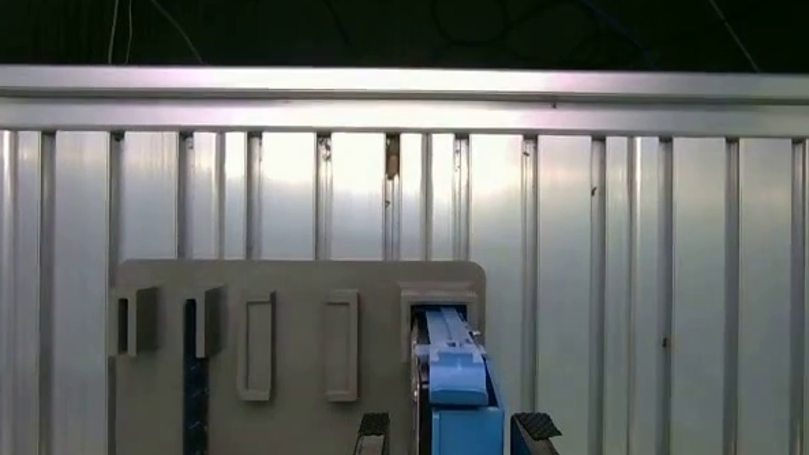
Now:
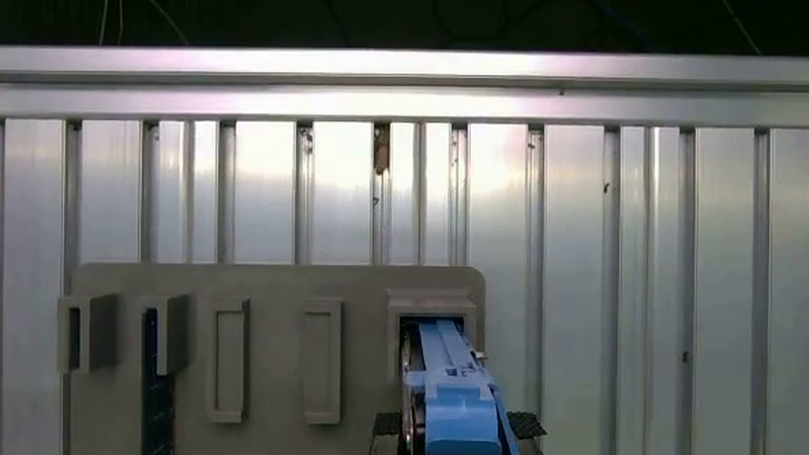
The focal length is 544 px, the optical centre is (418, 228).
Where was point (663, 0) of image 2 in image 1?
[657, 7]
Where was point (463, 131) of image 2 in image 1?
[465, 141]
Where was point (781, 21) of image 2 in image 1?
[770, 27]
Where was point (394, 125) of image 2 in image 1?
[404, 135]
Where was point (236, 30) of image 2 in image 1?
[242, 37]
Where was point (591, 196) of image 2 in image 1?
[580, 199]
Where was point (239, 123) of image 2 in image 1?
[265, 134]
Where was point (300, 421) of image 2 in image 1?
[321, 400]
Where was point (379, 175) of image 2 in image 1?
[390, 180]
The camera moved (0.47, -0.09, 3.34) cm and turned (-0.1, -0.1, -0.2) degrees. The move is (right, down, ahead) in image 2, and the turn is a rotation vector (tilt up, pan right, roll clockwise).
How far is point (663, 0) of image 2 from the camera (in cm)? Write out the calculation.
In image 1: (657, 7)
Lens distortion: small
Without the rotation = (657, 7) rotated by (0.1, 0.1, 0.2) degrees = (659, 7)
Shift in y = 7 − 0 = 7 px, too small to triangulate
Estimated depth ≈ 109.6 cm
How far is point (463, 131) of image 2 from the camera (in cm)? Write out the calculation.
In image 1: (465, 141)
Lens distortion: small
Without the rotation = (465, 141) rotated by (0.1, 0.1, 0.2) degrees = (466, 140)
Shift in y = 140 − 131 = 9 px, too small to triangulate
Estimated depth ≈ 28.3 cm
